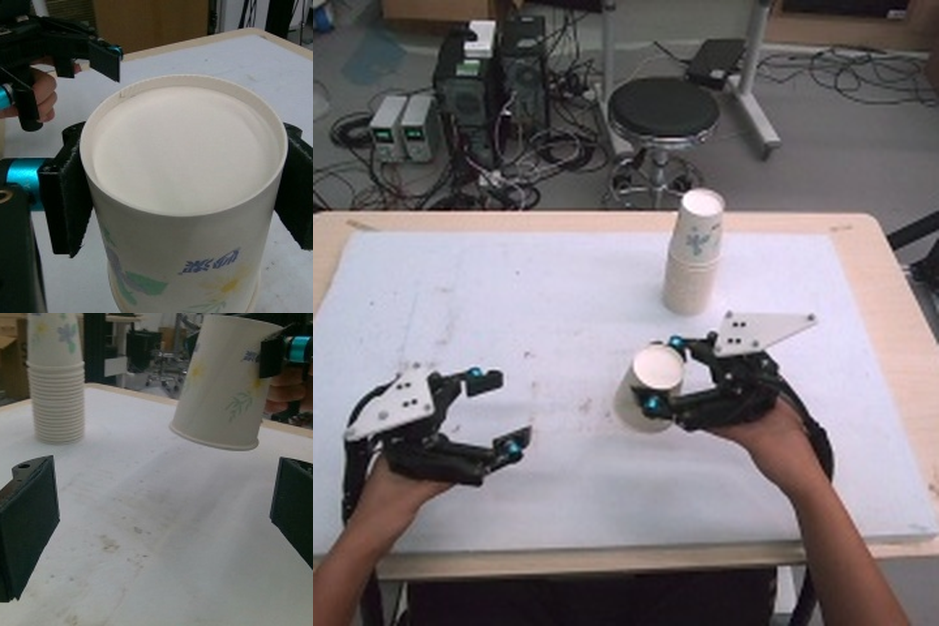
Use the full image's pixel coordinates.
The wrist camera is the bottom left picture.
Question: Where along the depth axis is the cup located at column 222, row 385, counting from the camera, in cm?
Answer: It's roughly 18.9 cm from the lens.

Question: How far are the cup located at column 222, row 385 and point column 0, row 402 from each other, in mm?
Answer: The distance is about 2752 mm.

